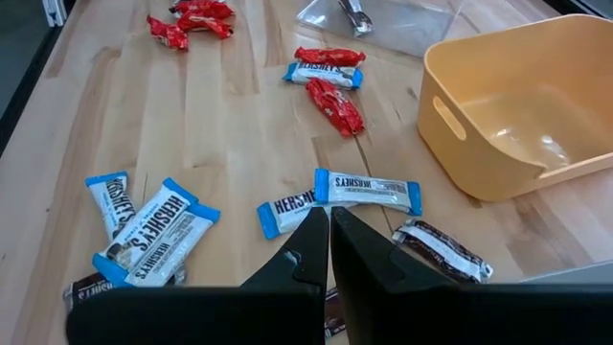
Prompt: Suppose the orange basket located at (515, 116) moved straight down the image without any sideways drift. Would it end up in the left half of the frame?
Response: no

Prompt: Someone sees this photo directly on a screen. Which half, right or left, should they look at to find the part of the orange basket located at (515, 116)?
Response: right

